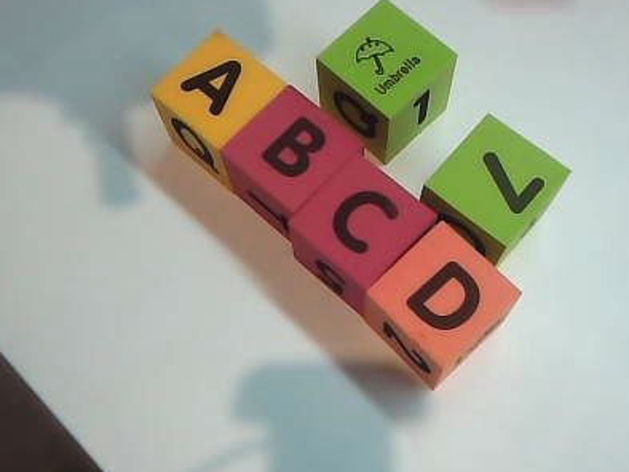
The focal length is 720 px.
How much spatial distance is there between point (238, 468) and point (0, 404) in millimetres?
930

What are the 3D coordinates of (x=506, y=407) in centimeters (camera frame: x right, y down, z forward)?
(9.5, 8.5, 35.3)

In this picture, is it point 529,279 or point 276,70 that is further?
point 276,70

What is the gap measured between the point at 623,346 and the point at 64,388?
0.931 ft

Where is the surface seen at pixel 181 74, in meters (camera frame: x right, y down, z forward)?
(-0.067, -0.081, 0.375)

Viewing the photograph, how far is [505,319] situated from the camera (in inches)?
14.55

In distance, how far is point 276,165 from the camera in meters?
0.354

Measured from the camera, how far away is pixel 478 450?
13.64 inches

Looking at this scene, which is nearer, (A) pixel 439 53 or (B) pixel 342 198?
(B) pixel 342 198

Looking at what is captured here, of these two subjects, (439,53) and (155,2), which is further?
(155,2)

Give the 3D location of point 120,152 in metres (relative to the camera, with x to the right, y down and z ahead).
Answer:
(-0.110, -0.047, 0.418)

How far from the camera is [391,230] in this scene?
1.110ft

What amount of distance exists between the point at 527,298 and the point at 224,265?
0.161m

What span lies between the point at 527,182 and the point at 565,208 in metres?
0.061

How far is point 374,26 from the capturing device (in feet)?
1.250

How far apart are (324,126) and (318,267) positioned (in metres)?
0.069

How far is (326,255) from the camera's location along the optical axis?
33.6 cm

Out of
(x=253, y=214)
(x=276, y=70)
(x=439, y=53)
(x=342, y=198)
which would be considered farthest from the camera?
(x=276, y=70)

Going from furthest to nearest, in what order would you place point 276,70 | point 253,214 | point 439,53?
point 276,70 → point 253,214 → point 439,53

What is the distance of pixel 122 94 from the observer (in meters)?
0.432

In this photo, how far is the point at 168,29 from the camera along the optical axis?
44.7 centimetres

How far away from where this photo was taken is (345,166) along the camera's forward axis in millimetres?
351

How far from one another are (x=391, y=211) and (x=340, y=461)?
12.4cm
